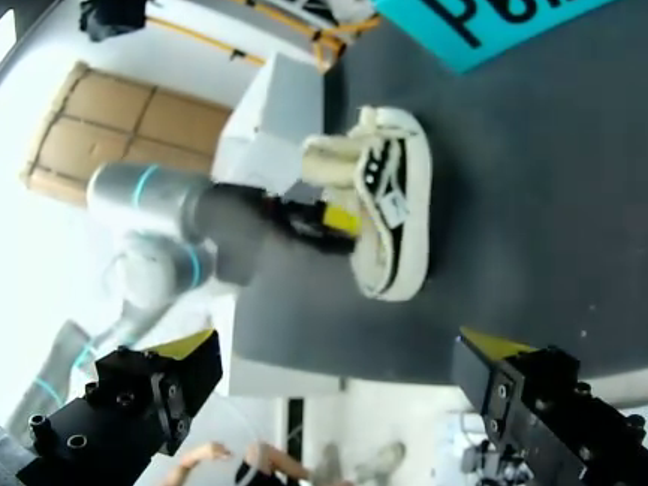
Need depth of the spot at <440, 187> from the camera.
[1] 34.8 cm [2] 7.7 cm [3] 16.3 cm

[1] 34.8 cm

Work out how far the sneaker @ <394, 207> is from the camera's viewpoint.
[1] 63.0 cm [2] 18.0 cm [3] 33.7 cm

[3] 33.7 cm

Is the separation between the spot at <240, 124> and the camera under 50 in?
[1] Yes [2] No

[1] Yes

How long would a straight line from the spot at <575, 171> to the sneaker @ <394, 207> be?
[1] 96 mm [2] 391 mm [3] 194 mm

[3] 194 mm

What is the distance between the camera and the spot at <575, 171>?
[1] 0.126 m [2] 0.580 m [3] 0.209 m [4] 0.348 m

[3] 0.209 m

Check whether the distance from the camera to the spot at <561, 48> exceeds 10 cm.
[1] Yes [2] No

[1] Yes

